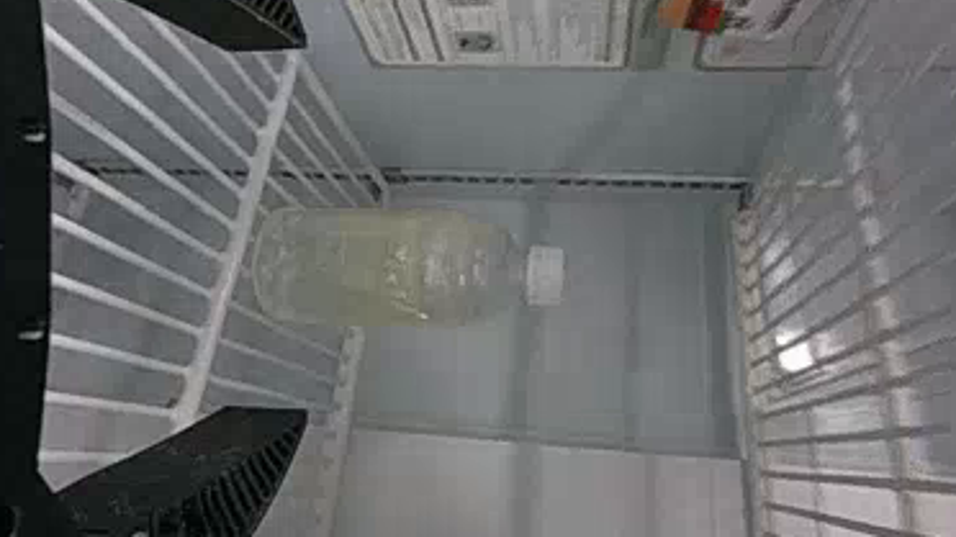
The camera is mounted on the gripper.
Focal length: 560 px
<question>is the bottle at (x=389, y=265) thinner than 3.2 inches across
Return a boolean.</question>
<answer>true</answer>
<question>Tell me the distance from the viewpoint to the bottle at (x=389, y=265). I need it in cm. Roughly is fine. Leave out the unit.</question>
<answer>26</answer>
